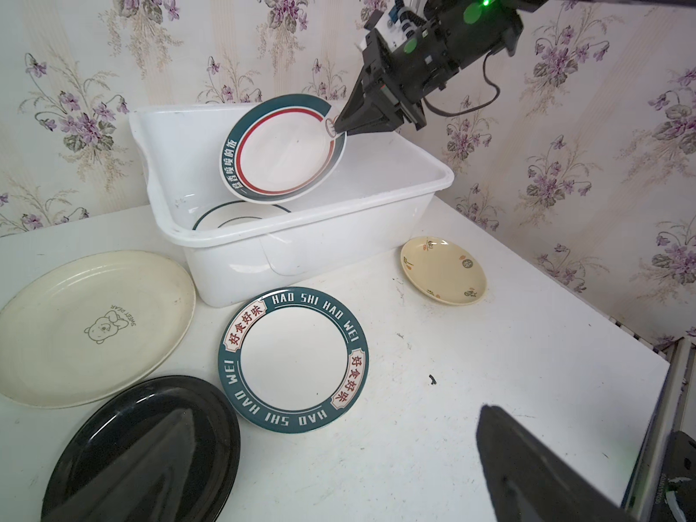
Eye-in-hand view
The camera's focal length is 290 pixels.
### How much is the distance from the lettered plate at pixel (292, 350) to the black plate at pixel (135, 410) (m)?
around 0.167 meters

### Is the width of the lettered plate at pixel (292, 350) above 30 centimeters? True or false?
false

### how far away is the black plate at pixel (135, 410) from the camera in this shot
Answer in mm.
around 291 millimeters

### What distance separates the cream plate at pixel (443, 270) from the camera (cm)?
around 52.3 centimeters

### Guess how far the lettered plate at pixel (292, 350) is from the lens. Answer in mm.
around 370 millimeters

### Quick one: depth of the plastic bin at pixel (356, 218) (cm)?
around 40.5 centimeters

